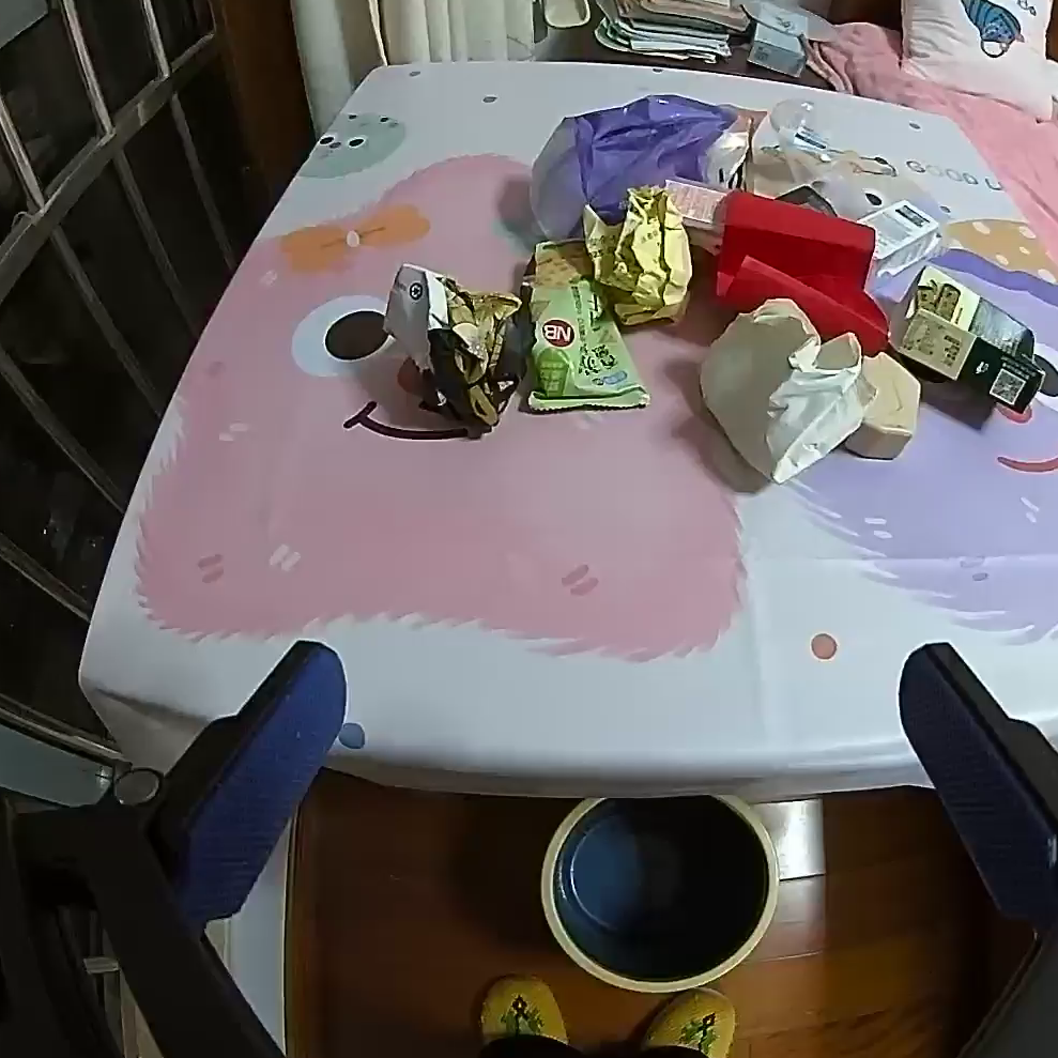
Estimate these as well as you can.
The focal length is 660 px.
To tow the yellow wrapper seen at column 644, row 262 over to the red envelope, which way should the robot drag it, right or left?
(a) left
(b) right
(b) right
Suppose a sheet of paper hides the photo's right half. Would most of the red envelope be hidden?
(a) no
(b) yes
(b) yes
